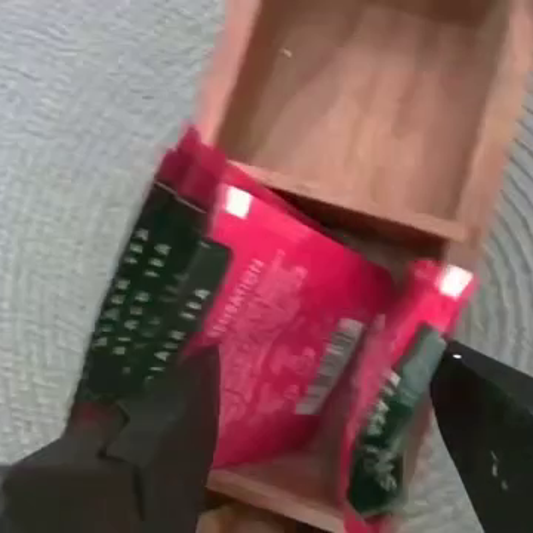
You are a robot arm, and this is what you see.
Distance the end effector must still advance to draw even with the red packet at column 304, row 295? Answer: The remaining forward travel before the fingers are even with the red packet at column 304, row 295 is 0.3 in.
What's the end-effector-frame vertical offset between the gripper's line and the red packet at column 304, row 295? Answer: From the hand camera's perspective, the red packet at column 304, row 295 is offset from the gripper centerline by 0.5 in up.
